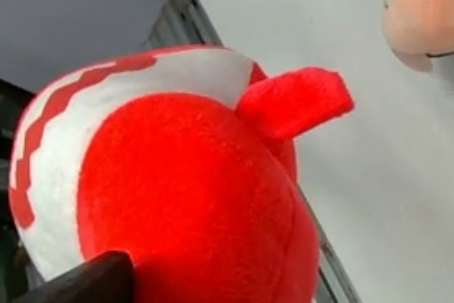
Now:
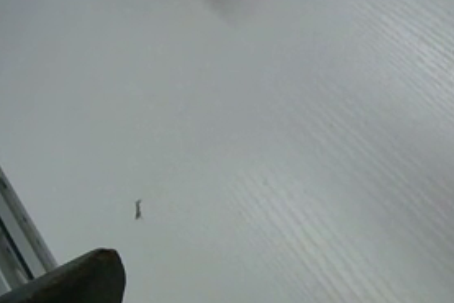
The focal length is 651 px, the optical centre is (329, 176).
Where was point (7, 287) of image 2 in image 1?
out of view
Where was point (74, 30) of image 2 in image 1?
[396, 126]
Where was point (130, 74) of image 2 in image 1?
[452, 178]
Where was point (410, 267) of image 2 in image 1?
out of view
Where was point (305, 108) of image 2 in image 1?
out of view
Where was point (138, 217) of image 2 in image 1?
out of view
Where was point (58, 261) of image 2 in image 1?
out of view
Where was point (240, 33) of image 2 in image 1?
out of view
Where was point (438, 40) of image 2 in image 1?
out of view
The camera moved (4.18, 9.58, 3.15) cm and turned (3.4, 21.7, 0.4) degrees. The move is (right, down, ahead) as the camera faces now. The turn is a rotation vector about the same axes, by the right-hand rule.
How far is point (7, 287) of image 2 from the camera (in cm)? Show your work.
In image 1: out of view, so can't triangulate
Depth by eye ≈ 43.9 cm
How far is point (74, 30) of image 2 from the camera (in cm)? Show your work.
In image 1: (396, 126)
Lens distortion: small
With the camera's turn undone = (396, 126) rotated by (-3.4, -21.7, -0.4) degrees = (144, 165)
Parallax in y = 165 - 30 = 135 px
Pixels from centre = 165 - 176 = -11 px
Depth = (focal length · move down - pixels from centre · move ahead) / parallax = (651 · 9.58 - (-11) · 3.15) / 135 = (6236.58 - (-34.65)) / 135 = 6271.23 / 135 = 46.5 cm
